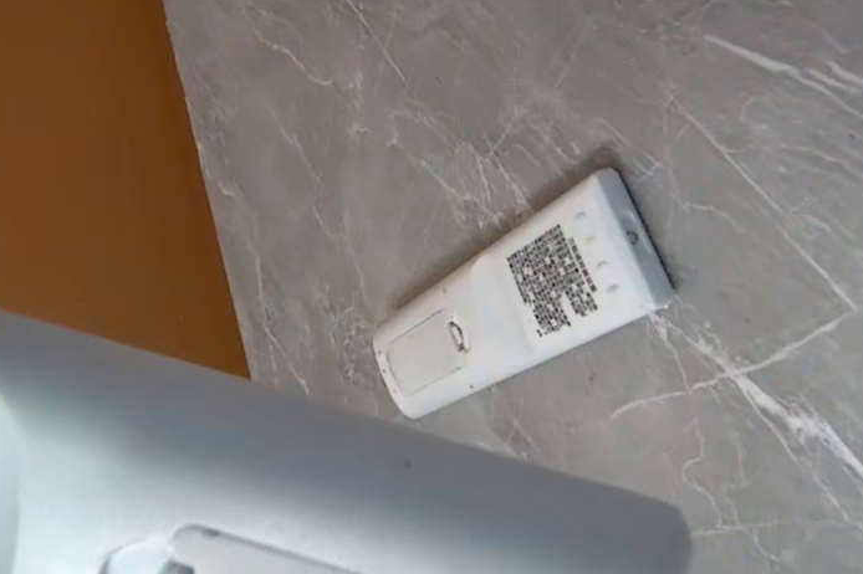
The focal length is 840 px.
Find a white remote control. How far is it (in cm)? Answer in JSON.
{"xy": [571, 276], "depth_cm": 30.4}
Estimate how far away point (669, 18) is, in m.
0.272
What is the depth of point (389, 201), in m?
0.423
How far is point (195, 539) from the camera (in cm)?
11.7
